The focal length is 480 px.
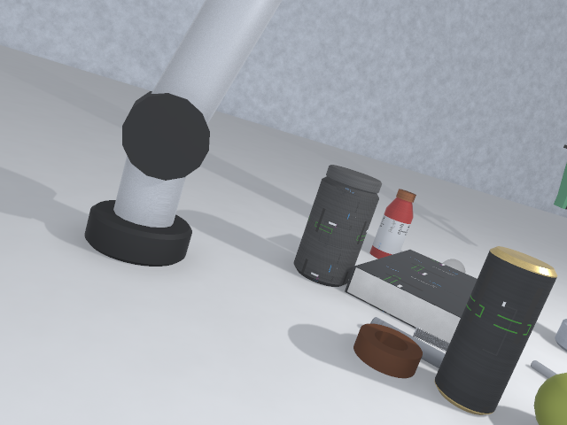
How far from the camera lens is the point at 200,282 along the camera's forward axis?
0.476 m

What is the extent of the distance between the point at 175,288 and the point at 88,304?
91 mm

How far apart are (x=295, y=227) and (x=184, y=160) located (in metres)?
0.390

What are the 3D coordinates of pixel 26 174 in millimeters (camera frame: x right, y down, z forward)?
(-340, -50, 636)

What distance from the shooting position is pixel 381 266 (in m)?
0.612

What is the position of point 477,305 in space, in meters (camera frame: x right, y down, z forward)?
(0.158, 0.076, 0.387)

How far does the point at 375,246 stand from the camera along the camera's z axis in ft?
2.611

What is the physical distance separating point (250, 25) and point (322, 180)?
8.02 inches

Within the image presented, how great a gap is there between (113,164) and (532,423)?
73.0cm

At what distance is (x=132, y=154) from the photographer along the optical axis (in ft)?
1.457

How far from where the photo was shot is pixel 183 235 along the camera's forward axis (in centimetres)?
49.4

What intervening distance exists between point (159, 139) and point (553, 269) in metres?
0.353

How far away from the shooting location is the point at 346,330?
1.556 ft

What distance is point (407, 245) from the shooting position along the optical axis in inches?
38.05

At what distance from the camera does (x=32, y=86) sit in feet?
5.039

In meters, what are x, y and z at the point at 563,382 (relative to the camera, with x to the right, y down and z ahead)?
(0.223, 0.136, 0.377)

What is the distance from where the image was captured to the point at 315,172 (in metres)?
1.710
